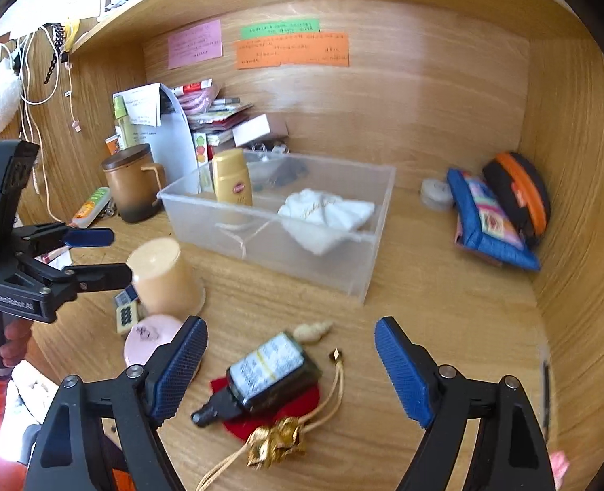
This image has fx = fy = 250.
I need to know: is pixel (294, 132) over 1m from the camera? no
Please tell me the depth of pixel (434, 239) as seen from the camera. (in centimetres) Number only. 30.9
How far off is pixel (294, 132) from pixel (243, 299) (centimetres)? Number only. 33.0
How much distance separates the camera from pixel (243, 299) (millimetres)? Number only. 236
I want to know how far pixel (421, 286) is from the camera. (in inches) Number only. 9.6
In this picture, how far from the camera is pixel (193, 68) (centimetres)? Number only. 38.9
